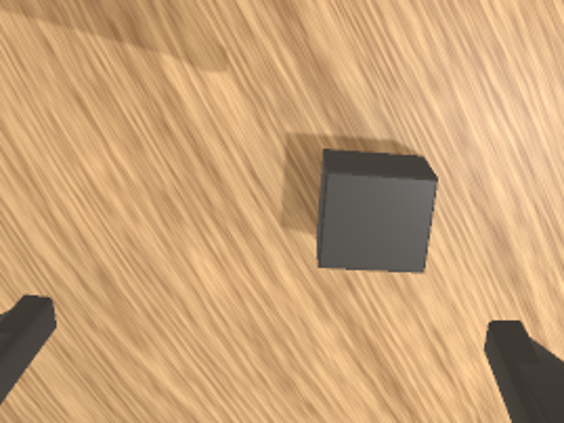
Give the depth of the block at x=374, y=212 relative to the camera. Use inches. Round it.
~8in
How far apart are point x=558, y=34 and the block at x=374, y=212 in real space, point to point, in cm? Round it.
~10cm
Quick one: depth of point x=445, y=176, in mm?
~239mm
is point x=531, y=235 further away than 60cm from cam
No
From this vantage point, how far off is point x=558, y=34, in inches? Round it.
~9in
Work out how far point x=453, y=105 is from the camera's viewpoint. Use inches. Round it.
~9in
